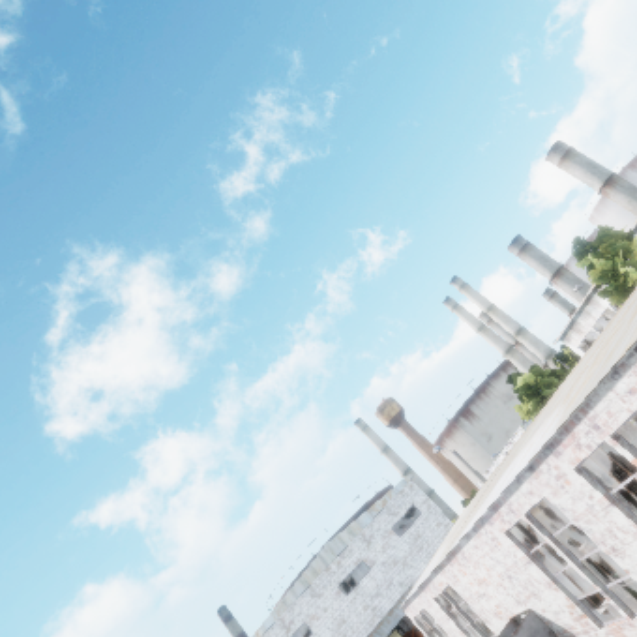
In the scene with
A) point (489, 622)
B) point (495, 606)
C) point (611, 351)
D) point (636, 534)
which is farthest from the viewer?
point (489, 622)

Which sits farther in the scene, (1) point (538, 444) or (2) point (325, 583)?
(2) point (325, 583)

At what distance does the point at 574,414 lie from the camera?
1240 cm

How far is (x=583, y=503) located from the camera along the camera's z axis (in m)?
14.2

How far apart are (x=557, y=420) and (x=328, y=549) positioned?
43573mm

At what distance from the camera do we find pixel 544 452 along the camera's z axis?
14.2 metres

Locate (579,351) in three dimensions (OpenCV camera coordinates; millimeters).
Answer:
(27308, 2801, 63383)

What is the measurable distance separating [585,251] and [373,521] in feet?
108

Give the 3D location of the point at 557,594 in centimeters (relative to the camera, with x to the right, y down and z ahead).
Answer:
(676, 751, 1831)

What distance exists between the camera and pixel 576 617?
18.2 meters

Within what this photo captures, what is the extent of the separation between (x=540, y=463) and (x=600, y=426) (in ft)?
9.56

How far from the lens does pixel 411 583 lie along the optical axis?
53.4m

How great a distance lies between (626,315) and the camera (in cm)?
1398

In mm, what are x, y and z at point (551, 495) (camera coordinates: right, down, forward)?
(5582, 4026, 15092)

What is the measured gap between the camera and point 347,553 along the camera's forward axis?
5439 cm

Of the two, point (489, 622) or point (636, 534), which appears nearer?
point (636, 534)

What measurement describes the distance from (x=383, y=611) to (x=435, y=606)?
82.5 feet

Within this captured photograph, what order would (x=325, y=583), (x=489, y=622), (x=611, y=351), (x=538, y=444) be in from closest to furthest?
(x=611, y=351), (x=538, y=444), (x=489, y=622), (x=325, y=583)

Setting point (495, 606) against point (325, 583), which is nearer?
point (495, 606)

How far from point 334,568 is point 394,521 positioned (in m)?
6.37

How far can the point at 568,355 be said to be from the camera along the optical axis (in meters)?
80.8

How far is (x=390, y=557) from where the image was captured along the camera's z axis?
5431cm

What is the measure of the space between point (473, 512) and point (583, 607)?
275 inches
